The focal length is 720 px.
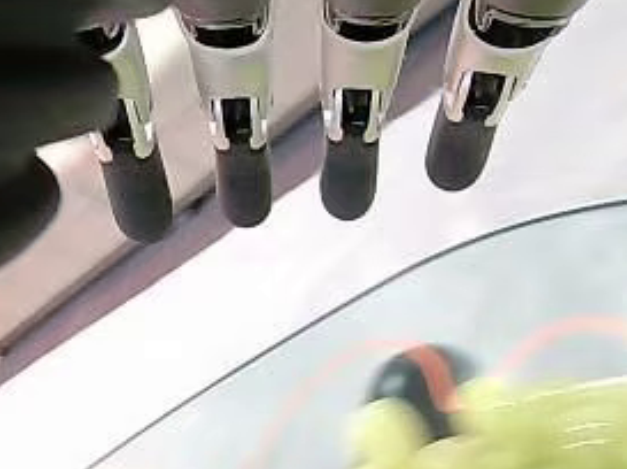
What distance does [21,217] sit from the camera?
0.071 meters

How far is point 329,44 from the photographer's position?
0.509 feet

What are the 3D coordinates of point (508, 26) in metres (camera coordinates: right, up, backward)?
(0.031, 0.032, -0.125)

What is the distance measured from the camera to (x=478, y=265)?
40.8 centimetres

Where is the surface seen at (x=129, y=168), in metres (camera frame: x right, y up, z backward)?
(-0.037, 0.013, -0.152)

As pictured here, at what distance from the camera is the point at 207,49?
0.140 m

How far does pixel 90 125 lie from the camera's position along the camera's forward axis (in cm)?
7.5

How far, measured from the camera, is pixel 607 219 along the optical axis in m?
0.350

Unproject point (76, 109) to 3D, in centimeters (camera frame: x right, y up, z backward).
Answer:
(-2.2, 1.1, -7.1)

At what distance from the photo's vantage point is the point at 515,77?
0.147 meters

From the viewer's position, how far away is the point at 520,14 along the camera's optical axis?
0.119 meters

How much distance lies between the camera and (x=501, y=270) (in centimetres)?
39.0
